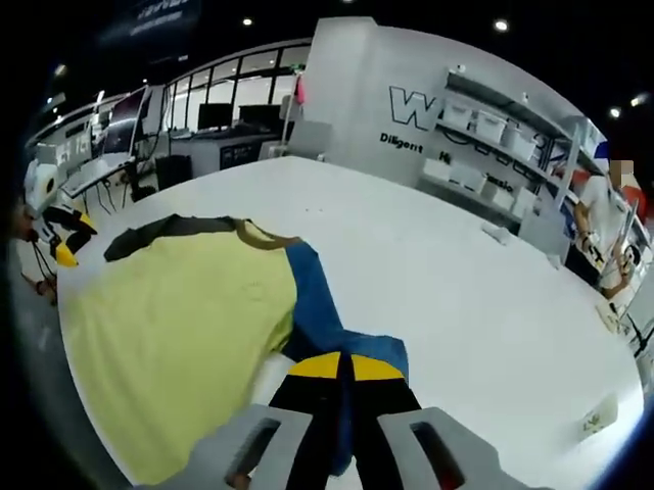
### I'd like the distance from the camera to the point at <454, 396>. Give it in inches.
That's 7.4 in.

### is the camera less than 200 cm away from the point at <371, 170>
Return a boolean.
False

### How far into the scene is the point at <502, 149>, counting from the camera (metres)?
The point at <502, 149> sits about 1.336 m away.

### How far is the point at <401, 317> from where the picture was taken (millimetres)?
285 mm.

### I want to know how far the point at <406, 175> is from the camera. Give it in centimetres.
Estimated at 238.7 cm.

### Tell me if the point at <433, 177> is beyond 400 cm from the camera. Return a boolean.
False

